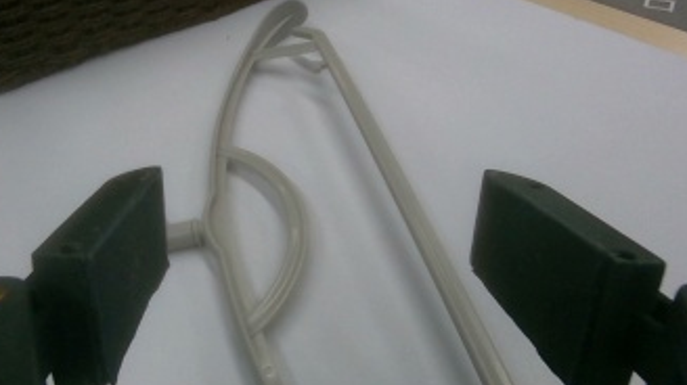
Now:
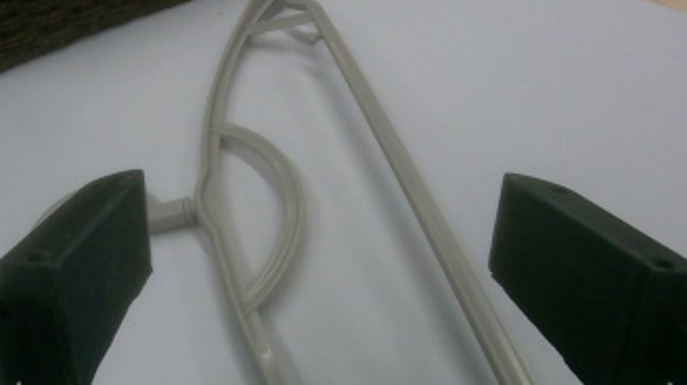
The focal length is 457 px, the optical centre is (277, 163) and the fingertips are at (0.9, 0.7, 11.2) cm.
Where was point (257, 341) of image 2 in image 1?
[262, 361]
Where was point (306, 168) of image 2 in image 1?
[310, 193]
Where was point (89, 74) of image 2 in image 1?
[99, 93]
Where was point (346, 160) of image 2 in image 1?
[349, 186]
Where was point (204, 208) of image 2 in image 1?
[211, 229]
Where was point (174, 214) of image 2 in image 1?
[183, 235]
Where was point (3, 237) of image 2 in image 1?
[15, 246]
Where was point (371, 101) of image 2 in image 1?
[374, 129]
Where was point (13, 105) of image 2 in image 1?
[25, 122]
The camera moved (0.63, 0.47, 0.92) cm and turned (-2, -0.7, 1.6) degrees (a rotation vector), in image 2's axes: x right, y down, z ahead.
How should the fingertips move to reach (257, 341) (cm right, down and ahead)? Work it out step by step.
Match in image 1: (262, 361)
Lens distortion: small
Corrected for the turn = (262, 361) rotated by (2, 0.7, -1.6) degrees = (273, 343)
Disparity in x = 273 - 257 = 16 px
Pixels from centre = 273 - 277 = -4 px
Depth = (focal length · move right - pixels from centre · move ahead) / disparity = (457 · 0.63 - (-4) · 0.92) / 16 = (287.91 - (-3.68)) / 16 = 291.59 / 16 = 18.2 cm
Right of the camera = (x - centre x) · depth / focal length = (257 - 277) · 18.2 / 457 = -0.8 cm
Down from the camera = (y - centre y) · depth / focal length = (341 - 163) · 18.2 / 457 = 7.1 cm
Offset = (right, down, depth) - fingertips = (-0.8, 7.1, 18.2) - (0.9, 0.7, 11.2) = (-1.7, 6.4, 7.0) cm
Between the fingers? no
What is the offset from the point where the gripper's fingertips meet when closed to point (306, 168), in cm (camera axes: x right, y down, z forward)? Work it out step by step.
Match in image 1: (310, 193)
Lens distortion: small
Corrected for the turn = (310, 193) rotated by (2, 0.7, -1.6) degrees = (316, 176)
Disparity in x = 316 - 306 = 10 px
Pixels from centre = 316 - 277 = 39 px
Depth = (focal length · move right - pixels from centre · move ahead) / disparity = (457 · 0.63 - 39 · 0.92) / 10 = (287.91 - 35.88) / 10 = 252.03 / 10 = 25.2 cm
Right of the camera = (x - centre x) · depth / focal length = (306 - 277) · 25.2 / 457 = 1.6 cm
Down from the camera = (y - centre y) · depth / focal length = (168 - 163) · 25.2 / 457 = 0.3 cm
Offset = (right, down, depth) - fingertips = (1.6, 0.3, 25.2) - (0.9, 0.7, 11.2) = (0.7, -0.4, 14.0) cm
Between the fingers? no
